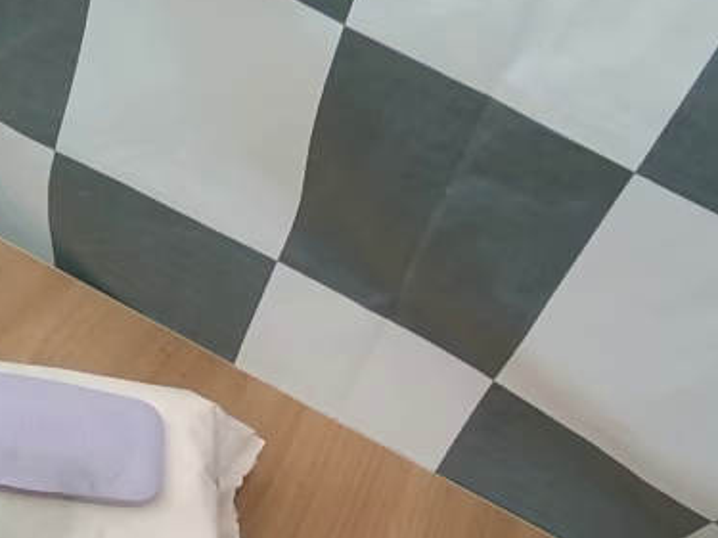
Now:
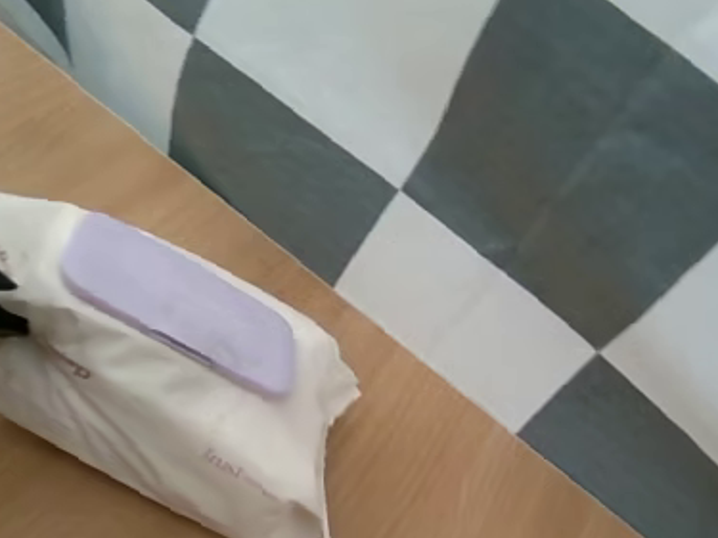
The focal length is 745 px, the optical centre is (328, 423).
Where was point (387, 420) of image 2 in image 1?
[307, 482]
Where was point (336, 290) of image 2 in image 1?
[236, 365]
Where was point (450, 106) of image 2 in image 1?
[307, 178]
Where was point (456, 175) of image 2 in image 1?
[327, 239]
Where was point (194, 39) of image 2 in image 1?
[56, 153]
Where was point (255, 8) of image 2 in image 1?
[110, 117]
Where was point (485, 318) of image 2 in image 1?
[383, 368]
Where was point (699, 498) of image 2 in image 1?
[617, 501]
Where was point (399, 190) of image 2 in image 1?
[277, 261]
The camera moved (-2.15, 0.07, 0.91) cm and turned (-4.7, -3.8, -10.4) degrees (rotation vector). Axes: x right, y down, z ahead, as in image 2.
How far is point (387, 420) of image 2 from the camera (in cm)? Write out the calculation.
Match in image 1: (307, 482)
Lens distortion: small
Without the rotation = (307, 482) rotated by (4.7, 3.8, 10.4) degrees = (351, 421)
Disparity in x = 351 - 387 = -36 px
Pixels from centre = 351 - 328 = 23 px
Depth = (focal length * move right - pixels from centre * move ahead) / disparity = (745 * (-2.15) - 23 * 0.91) / (-36) = (-1601.75 - 20.93) / (-36) = -1622.68 / (-36) = 45.1 cm
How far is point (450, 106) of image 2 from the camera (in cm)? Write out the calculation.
Match in image 1: (307, 178)
Lens distortion: small
Without the rotation = (307, 178) rotated by (4.7, 3.8, 10.4) degrees = (408, 113)
Disparity in x = 408 - 450 = -42 px
Pixels from centre = 408 - 328 = 80 px
Depth = (focal length * move right - pixels from centre * move ahead) / disparity = (745 * (-2.15) - 80 * 0.91) / (-42) = (-1601.75 - 72.8) / (-42) = -1674.55 / (-42) = 39.9 cm
